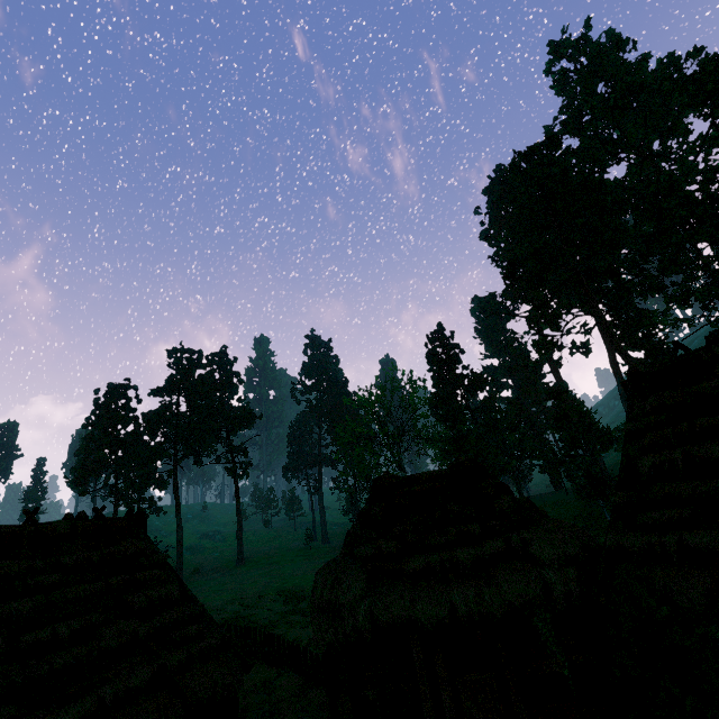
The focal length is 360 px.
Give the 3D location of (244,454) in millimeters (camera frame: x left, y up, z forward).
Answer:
(18548, -15291, 57906)

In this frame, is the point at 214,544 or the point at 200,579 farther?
the point at 214,544

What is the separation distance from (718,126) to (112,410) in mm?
71126

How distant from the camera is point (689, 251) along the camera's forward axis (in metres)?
27.2

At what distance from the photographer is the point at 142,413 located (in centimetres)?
5197

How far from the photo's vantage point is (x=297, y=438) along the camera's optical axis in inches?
2908

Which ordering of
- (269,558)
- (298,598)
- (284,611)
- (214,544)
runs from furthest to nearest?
(214,544) > (269,558) > (298,598) > (284,611)

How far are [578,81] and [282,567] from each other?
77.1 meters

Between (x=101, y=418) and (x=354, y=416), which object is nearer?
(x=101, y=418)

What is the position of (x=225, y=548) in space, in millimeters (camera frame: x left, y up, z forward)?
(26304, -37090, 70438)

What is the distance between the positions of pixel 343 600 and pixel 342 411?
6061 cm

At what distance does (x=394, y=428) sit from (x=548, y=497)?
75.9 feet

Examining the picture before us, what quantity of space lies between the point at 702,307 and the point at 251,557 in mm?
65214

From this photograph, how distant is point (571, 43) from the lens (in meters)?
47.4

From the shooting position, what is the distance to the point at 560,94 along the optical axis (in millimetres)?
55156

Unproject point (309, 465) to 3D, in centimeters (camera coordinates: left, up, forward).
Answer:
(973, -2065, 6994)

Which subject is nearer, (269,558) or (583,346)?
(583,346)

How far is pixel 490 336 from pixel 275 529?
2429 inches

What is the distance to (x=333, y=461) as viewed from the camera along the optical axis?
68812 millimetres

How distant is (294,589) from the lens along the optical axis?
33562mm

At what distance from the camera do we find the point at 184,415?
2286 inches

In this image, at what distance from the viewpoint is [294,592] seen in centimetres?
3247

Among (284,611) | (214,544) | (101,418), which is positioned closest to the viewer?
(284,611)
